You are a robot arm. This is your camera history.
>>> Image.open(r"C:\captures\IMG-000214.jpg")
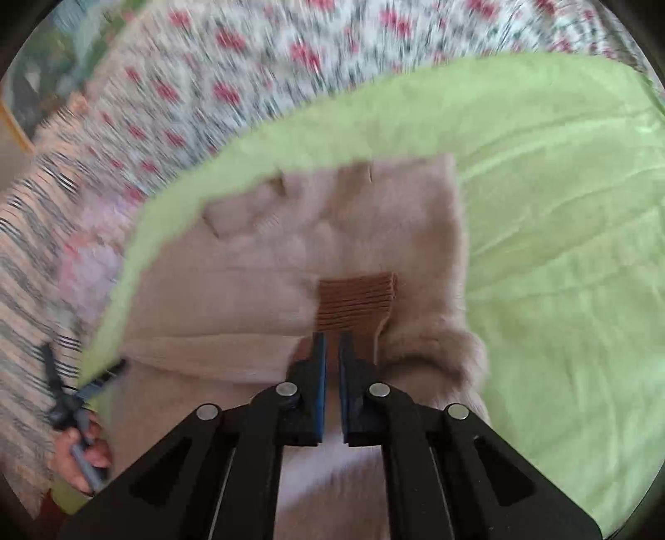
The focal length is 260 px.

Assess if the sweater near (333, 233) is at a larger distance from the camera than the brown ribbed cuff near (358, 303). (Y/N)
Y.
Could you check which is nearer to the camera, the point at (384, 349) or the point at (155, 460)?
The point at (155, 460).
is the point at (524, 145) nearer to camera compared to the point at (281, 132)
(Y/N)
Y.
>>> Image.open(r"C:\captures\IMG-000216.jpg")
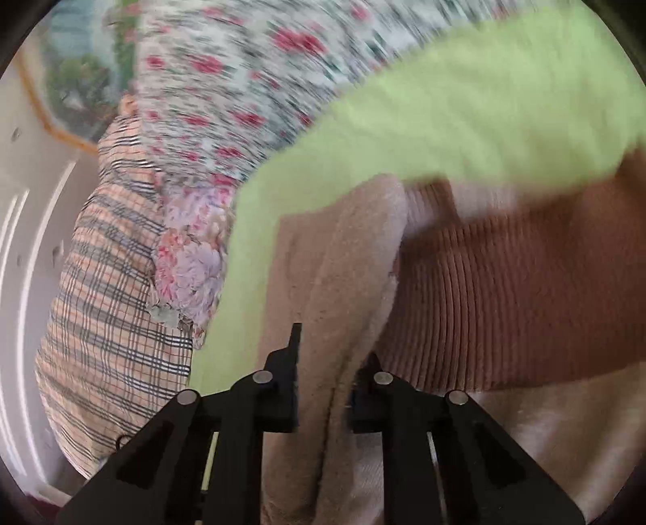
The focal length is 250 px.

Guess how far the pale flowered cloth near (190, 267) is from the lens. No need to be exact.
54 centimeters.
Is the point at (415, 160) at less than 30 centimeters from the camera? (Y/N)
Y.
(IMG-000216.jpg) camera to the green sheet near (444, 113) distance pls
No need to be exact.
14 centimeters.
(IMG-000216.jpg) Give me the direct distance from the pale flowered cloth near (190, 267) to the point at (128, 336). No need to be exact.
27 centimeters.
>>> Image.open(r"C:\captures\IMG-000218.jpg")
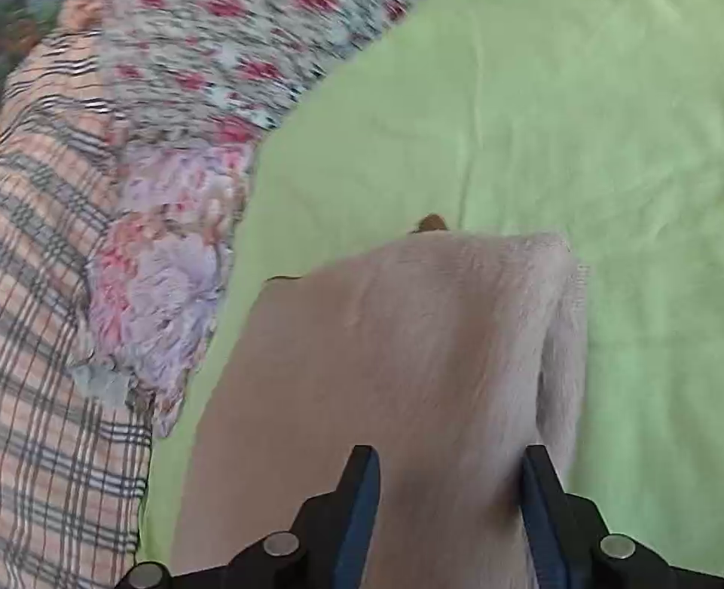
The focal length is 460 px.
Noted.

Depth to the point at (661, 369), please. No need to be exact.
12 centimeters.
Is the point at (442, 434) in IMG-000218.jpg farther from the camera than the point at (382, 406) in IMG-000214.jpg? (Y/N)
Y.
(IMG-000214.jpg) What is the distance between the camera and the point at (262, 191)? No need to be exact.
29 centimeters.
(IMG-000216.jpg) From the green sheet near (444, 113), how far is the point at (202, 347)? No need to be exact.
61 centimeters.
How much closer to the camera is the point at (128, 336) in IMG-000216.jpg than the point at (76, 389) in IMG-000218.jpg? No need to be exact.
8 centimeters.
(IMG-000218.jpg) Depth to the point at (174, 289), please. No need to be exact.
58 centimeters.
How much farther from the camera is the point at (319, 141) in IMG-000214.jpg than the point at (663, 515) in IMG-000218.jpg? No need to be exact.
19 centimeters.
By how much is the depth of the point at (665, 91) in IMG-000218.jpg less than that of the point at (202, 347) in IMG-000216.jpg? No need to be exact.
36 centimeters.
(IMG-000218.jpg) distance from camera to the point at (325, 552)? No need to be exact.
8 centimeters.
